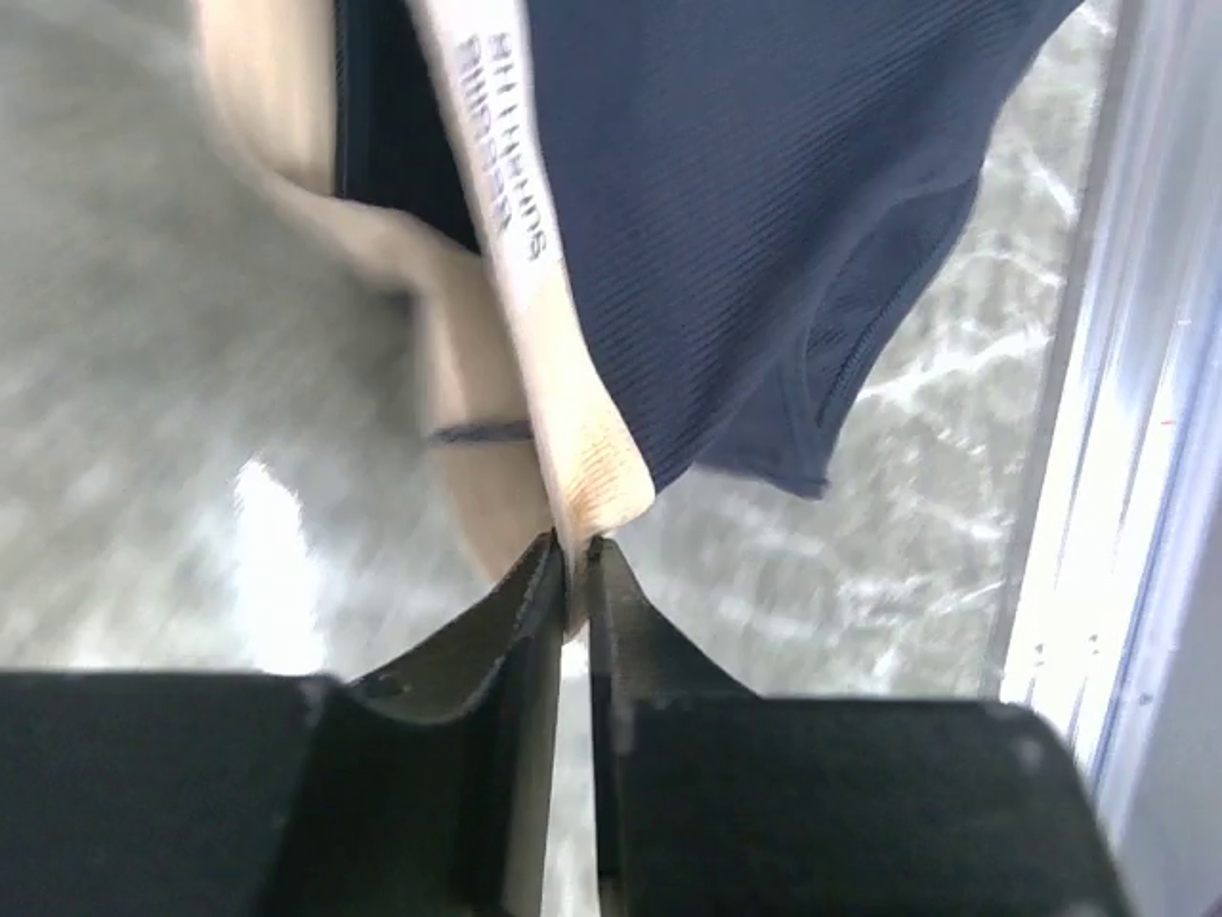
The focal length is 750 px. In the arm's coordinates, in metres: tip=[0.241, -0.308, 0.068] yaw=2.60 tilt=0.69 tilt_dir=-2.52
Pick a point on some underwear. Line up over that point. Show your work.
Underwear: pixel (764, 213)
Going straight down, the gripper lands at: (578, 552)
Error right in the picture ≈ 0.046 m
Error up in the picture ≈ 0.066 m
Picture right, in the arm's axes = (cos(yaw), sin(yaw)) = (cos(2.60), sin(2.60)) = (-0.857, 0.516)
Picture up, in the arm's axes = (-sin(yaw), cos(yaw)) = (-0.516, -0.857)
Move = error right * picture right + error up * picture up = 0.046 * (-0.857, 0.516) + 0.066 * (-0.516, -0.857) = (-0.073, -0.033) m
Goal = tip + move = (0.241, -0.308) + (-0.073, -0.033) = (0.168, -0.341) m
Distance to move = sqrt((-0.073)^2 + (-0.033)^2) = 0.080 m
Lined up to begin with (within 0.02 m)? 0.080 >= 0.02, so no
